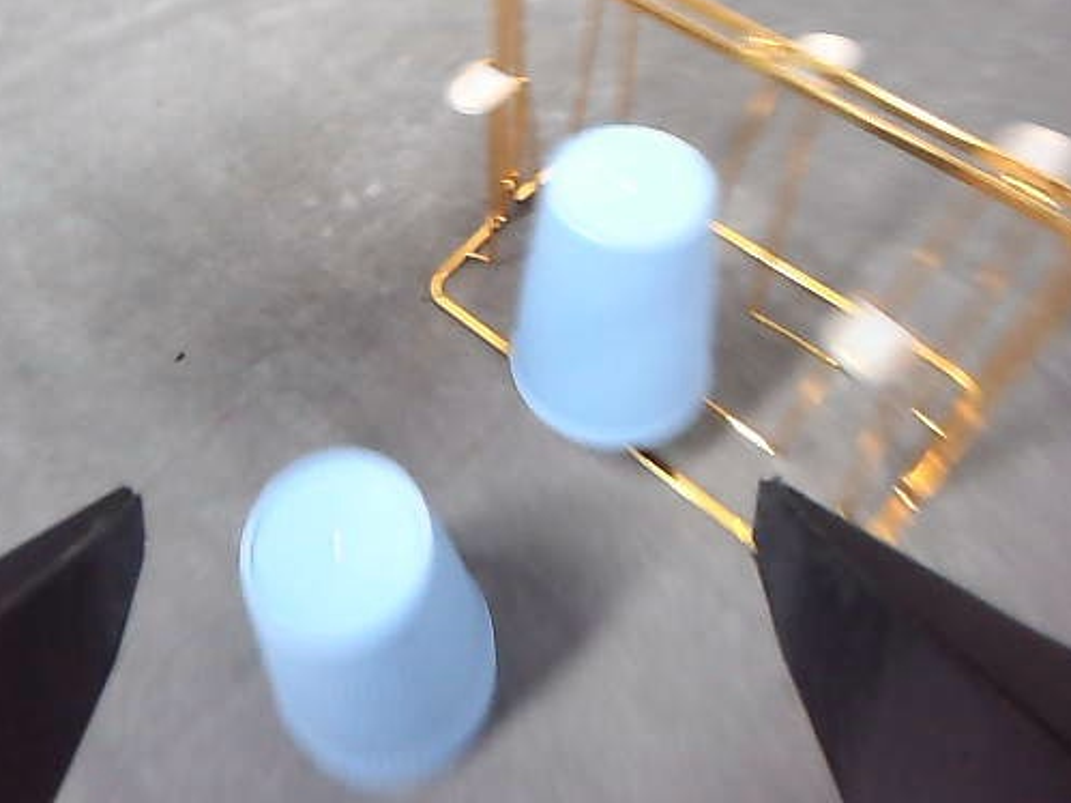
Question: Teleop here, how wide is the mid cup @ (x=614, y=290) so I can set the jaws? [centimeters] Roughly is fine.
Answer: About 7 centimeters.

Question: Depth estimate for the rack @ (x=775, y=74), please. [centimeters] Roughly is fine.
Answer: About 32 centimeters from the camera.

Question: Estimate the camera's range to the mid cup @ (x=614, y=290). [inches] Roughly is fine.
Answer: Close to 13 inches.

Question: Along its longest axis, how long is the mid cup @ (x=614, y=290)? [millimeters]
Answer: Roughly 127 millimeters.

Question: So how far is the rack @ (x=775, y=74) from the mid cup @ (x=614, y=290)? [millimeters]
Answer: They're about 88 millimeters apart.

